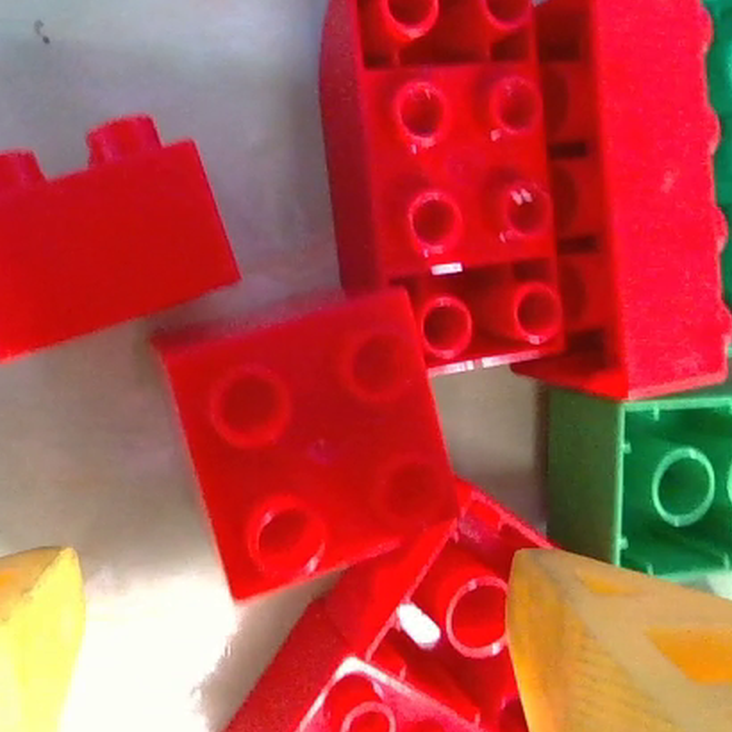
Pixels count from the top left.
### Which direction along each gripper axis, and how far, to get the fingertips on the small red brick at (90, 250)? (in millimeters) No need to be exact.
It's 27 mm to the left, 36 mm up and 14 mm forward.

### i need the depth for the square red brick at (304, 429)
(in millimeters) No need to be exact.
83 mm.

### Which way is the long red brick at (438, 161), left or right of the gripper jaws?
Right!

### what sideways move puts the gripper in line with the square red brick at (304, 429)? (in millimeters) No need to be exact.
Close to 1 mm to the right.

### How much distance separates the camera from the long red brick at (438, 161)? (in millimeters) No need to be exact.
Looks like 108 mm.

